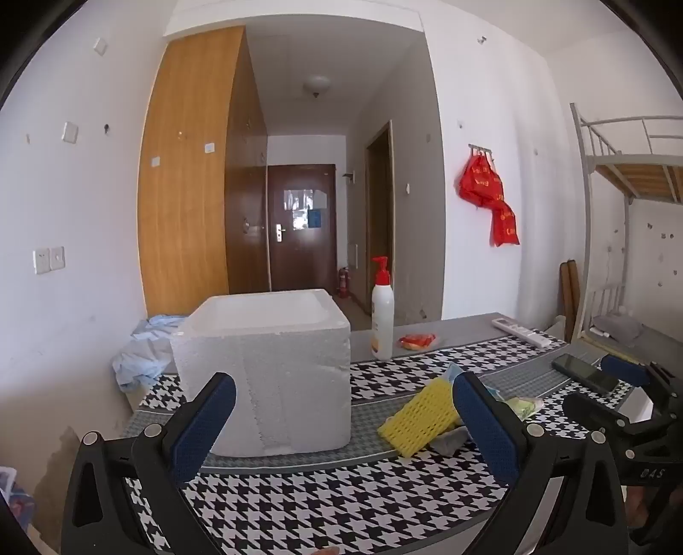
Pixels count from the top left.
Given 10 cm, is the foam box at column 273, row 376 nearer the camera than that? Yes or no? No.
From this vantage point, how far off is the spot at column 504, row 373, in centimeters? 41 cm.
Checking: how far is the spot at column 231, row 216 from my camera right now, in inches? 57 in.
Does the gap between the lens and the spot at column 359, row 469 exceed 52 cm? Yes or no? No.
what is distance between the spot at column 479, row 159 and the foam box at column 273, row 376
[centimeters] 171 cm.
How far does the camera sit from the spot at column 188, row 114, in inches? 42 in.
